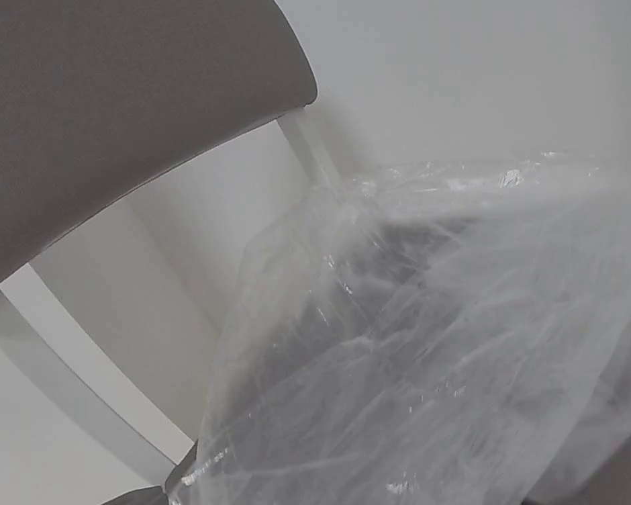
what depth is the spot at (78, 337) at Approximately 263 millimeters.
Work out how far the spot at (428, 67) is from the camera's viewpoint. Approximately 524 millimeters.
Judge whether the spot at (481, 130) lies more than 800 millimeters away from the camera. No.
Range to the spot at (303, 156)? Approximately 400 millimeters.
Figure out the depth difference between the spot at (166, 181) and the closer spot at (139, 475) Approximately 310 millimeters.
i need the depth for the spot at (306, 83) Approximately 362 millimeters.
